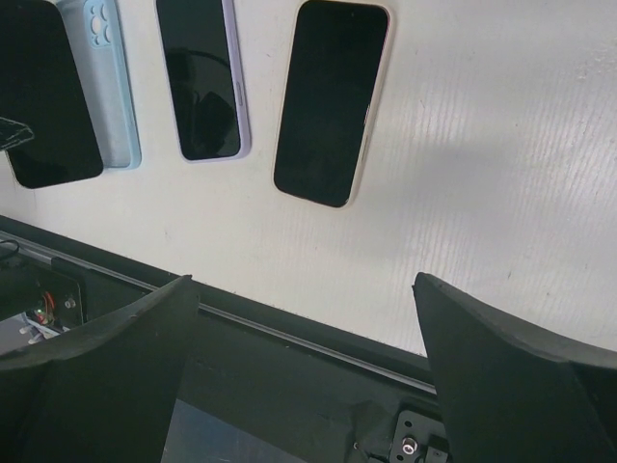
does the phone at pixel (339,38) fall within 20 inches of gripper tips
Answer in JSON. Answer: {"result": true}
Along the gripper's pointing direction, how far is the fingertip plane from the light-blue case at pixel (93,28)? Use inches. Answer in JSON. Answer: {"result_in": 12.4}
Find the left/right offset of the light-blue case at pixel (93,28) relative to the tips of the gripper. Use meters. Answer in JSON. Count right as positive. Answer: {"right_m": -0.216}
